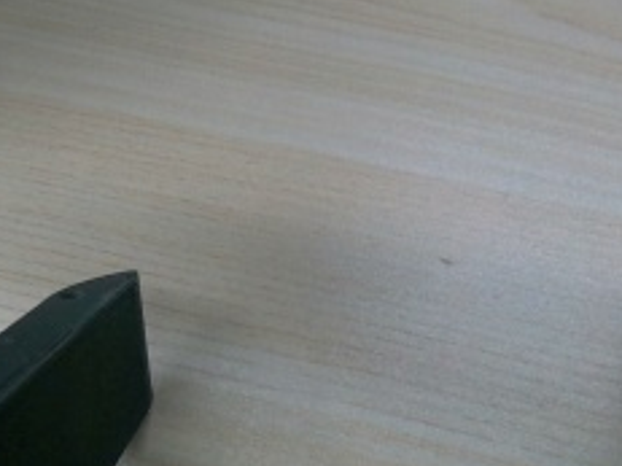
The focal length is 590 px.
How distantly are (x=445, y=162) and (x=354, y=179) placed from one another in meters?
0.025

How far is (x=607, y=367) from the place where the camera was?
0.410 ft

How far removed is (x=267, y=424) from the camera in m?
0.124

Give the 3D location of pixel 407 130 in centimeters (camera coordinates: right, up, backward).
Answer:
(2.7, 2.8, -16.1)

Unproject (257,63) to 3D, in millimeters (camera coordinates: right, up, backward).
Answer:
(-15, 50, -177)

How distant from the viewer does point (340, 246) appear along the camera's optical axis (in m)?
0.144

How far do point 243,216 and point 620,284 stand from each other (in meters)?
0.094

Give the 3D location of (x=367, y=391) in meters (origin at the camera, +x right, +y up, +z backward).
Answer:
(0.013, -0.035, -0.126)

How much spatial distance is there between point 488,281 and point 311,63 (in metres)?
0.084

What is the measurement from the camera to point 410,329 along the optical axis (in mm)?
132

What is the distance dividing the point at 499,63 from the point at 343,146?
0.055 metres

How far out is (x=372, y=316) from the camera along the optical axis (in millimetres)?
135

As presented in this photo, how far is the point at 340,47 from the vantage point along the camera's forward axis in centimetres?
17.8

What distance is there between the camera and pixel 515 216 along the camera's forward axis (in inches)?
5.74

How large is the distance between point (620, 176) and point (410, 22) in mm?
78

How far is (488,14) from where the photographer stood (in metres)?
0.181

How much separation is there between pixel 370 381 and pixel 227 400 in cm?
3.1

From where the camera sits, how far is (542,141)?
0.511 feet
